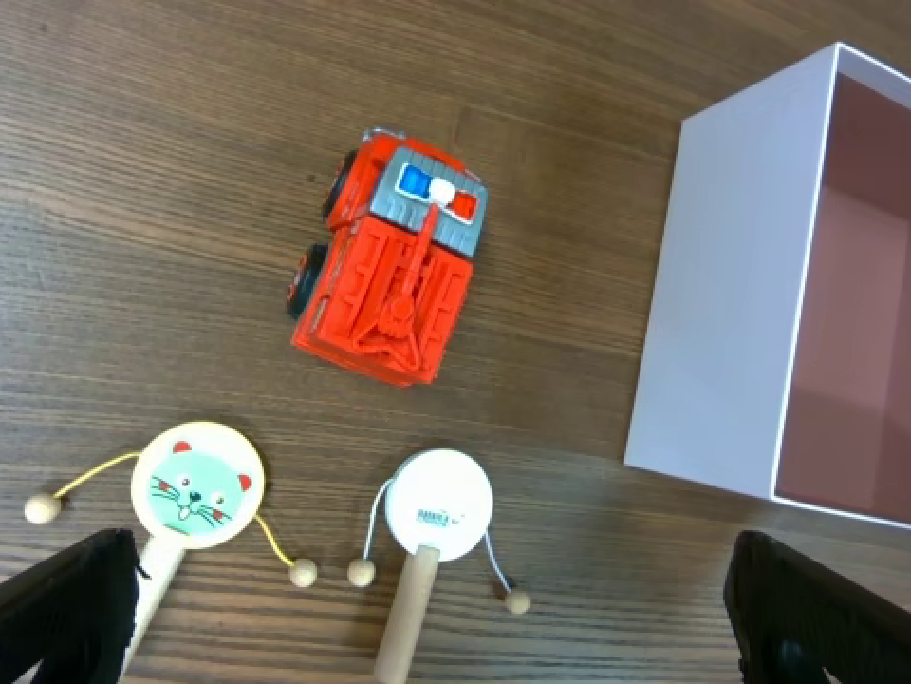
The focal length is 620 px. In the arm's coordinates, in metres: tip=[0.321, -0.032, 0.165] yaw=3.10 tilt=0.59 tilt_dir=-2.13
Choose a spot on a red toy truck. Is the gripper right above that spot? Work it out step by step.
Red toy truck: pixel (378, 293)
Going straight down, the gripper lands at: (300, 439)
Offset right in the picture ≈ 0.018 m
Offset up in the picture ≈ 0.056 m
Picture right, in the arm's axes = (cos(yaw), sin(yaw)) = (cos(3.10), sin(3.10)) = (-0.999, 0.042)
Picture up, in the arm's axes = (-sin(yaw), cos(yaw)) = (-0.042, -0.999)
Move = offset right × picture right + offset up × picture up = 0.018 × (-0.999, 0.042) + 0.056 × (-0.042, -0.999) = (-0.020, -0.055) m
New position = tip + move = (0.321, -0.032) + (-0.020, -0.055) = (0.301, -0.087) m
Length of the move = √((-0.020)² + (-0.055)²) = 0.059 m
Lined up (within 0.02 m)? 0.059 ≥ 0.02, so no
